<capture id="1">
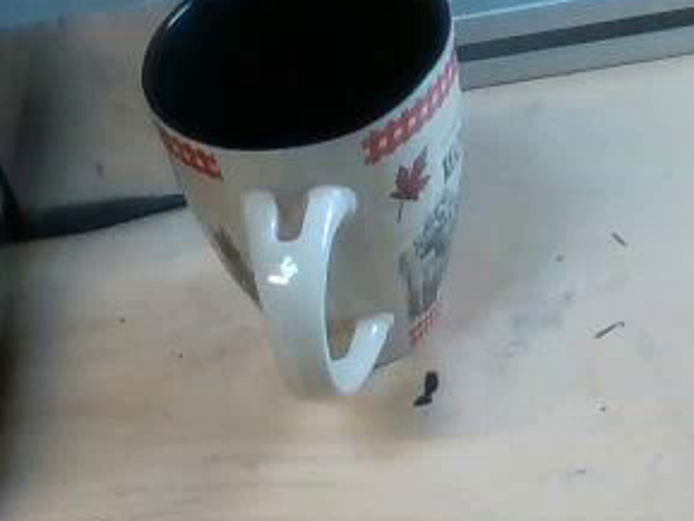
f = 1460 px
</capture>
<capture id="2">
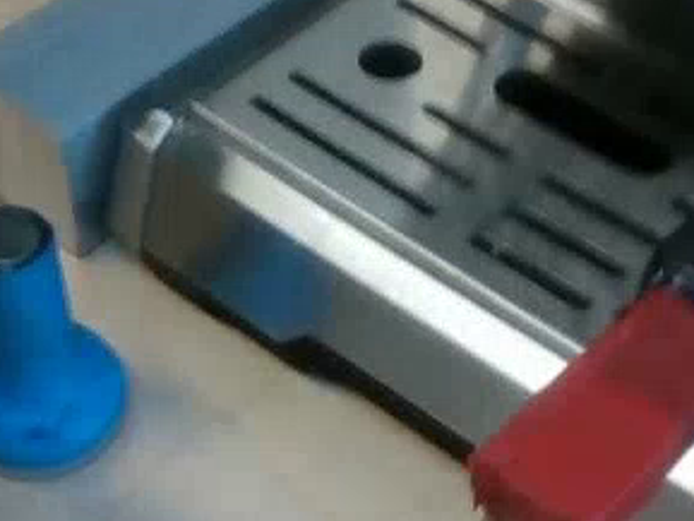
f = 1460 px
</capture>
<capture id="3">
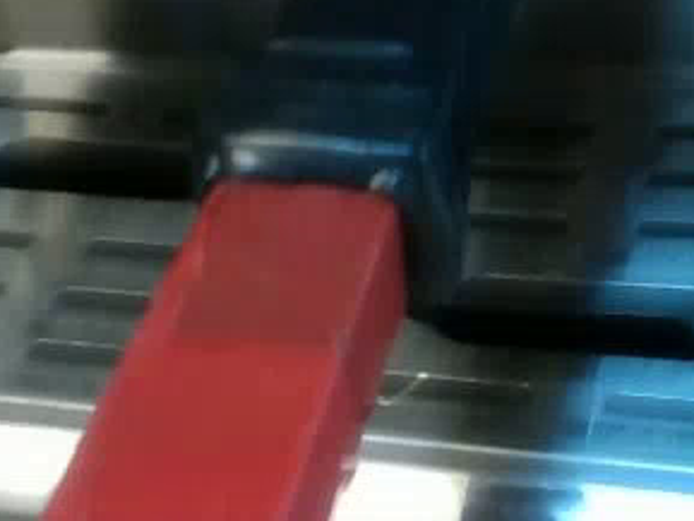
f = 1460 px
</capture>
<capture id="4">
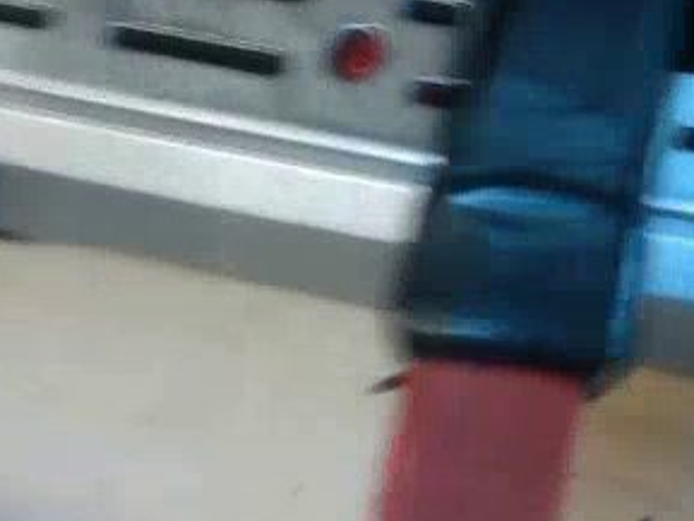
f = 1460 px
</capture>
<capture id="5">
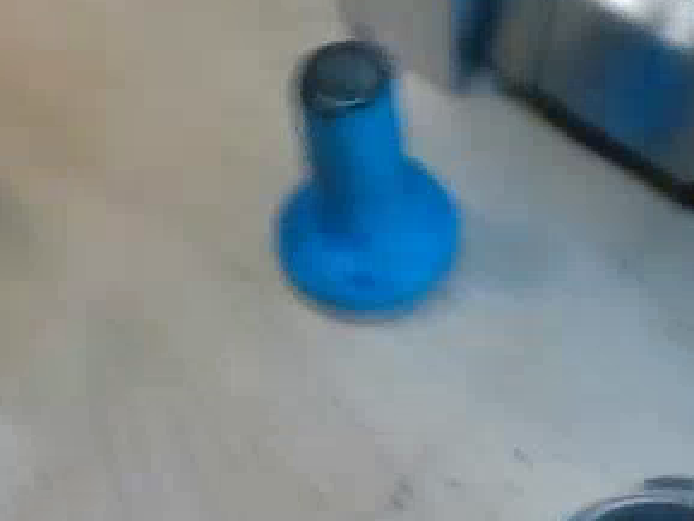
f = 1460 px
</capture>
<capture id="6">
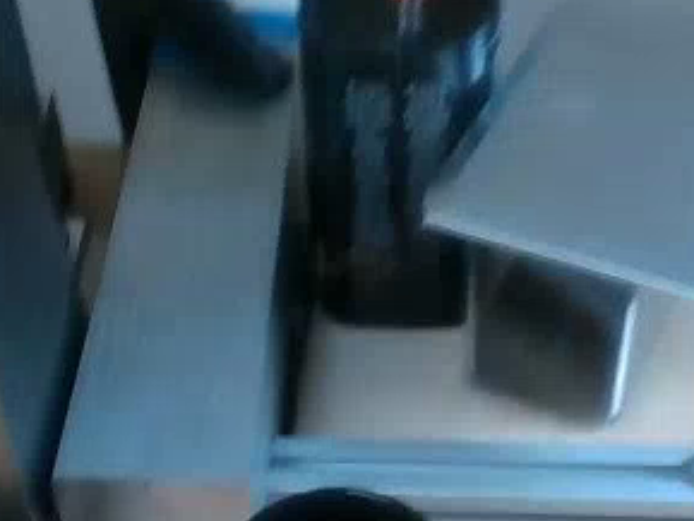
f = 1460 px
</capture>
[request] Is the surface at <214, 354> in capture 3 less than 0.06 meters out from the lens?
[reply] no
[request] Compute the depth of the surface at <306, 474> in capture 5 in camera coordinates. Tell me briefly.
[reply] The depth is 0.388 meters.
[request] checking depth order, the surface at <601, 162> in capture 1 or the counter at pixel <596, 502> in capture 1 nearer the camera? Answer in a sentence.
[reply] The counter at pixel <596, 502> in capture 1 is nearer the lens.
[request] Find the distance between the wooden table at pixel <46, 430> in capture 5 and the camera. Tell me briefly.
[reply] 0.404 meters.
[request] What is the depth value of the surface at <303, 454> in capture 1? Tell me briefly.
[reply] Depth: 0.431 meters.
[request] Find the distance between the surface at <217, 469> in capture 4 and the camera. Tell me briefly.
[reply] It's roughly 0.313 meters from the lens.
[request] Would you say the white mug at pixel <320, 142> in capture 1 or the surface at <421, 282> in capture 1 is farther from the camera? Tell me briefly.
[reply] That's the surface at <421, 282> in capture 1.
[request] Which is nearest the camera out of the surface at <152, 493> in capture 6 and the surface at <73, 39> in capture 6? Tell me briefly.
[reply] Looks like the surface at <152, 493> in capture 6.
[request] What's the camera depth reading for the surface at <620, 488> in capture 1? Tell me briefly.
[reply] About 0.403 meters from the camera.
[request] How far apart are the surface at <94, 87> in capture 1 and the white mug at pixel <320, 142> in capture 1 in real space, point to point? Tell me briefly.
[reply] Estimated: 0.137 meters.
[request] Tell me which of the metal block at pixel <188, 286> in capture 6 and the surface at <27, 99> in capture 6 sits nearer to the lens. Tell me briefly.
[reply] Looks like the surface at <27, 99> in capture 6.
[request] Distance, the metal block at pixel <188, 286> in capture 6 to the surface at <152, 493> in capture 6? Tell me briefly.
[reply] About 0.105 meters, straight-line.
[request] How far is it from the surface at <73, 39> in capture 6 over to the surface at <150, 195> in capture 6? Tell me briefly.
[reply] It comes to 0.715 meters.
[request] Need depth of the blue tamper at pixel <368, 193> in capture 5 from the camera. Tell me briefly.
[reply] I'd say 0.386 meters.
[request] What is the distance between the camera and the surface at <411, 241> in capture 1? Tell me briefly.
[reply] Approximately 0.406 meters.
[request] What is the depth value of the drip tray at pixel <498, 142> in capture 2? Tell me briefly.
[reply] Its depth is about 0.445 meters.
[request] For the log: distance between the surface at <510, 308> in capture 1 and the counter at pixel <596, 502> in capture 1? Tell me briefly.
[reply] My estimate is 0.081 meters.
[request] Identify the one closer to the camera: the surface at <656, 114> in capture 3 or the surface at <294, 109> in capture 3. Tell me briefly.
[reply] The closer one is the surface at <294, 109> in capture 3.
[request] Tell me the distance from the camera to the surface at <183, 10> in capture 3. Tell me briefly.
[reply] 0.331 meters.
